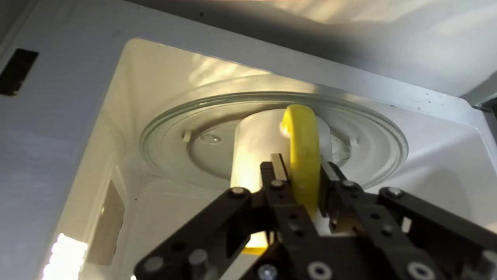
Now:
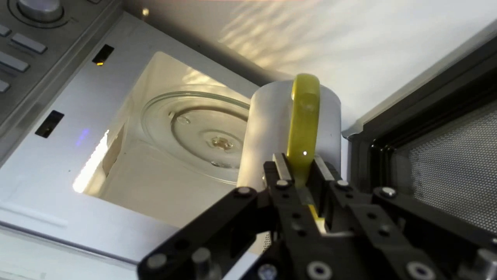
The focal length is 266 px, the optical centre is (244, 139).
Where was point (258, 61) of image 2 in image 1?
[312, 13]
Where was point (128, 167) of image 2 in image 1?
[145, 214]
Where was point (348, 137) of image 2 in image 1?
[479, 105]
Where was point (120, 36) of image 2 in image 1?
[48, 27]
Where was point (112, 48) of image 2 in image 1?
[33, 53]
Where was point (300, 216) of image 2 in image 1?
on the gripper
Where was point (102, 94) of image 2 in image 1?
[28, 161]
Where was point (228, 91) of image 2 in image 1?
[273, 79]
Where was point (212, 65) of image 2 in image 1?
[234, 40]
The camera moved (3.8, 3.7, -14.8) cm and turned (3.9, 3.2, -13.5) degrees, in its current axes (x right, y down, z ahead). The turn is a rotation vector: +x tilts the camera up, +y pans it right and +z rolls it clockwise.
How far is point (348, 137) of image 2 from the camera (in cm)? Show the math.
Match in image 1: (479, 105)
Lens distortion: small
Corrected for the turn = (479, 105) rotated by (-3.9, -3.2, 13.5) degrees = (453, 176)
Disparity in x = 453 − 348 = 105 px
Pixels from centre = 453 − 244 = 209 px
Depth = (focal length × move right − pixels from centre × move ahead) / disparity = (266 × 3.8 − 209 × (-14.8)) / 105 = (1010.8 − (-3093.2)) / 105 = 4104 / 105 = 39.1 cm
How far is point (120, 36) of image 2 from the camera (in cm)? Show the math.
Match in image 1: (48, 27)
Lens distortion: small
Corrected for the turn = (48, 27) rotated by (-3.9, -3.2, 13.5) degrees = (61, -1)
Disparity in x = 61 − 120 = -59 px
Pixels from centre = 61 − 244 = -183 px
Depth = (focal length × move right − pixels from centre × move ahead) / disparity = (266 × 3.8 − (-183) × (-14.8)) / (-59) = (1010.8 − 2708.4) / (-59) = -1697.6 / (-59) = 28.8 cm
